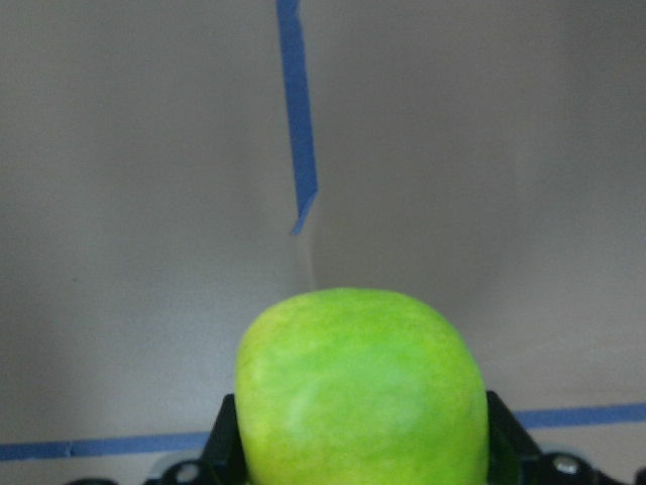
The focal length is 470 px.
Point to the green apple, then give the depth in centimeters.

(362, 395), 16.0cm

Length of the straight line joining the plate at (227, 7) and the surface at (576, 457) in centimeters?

No plate in view, so I can't say.

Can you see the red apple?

no

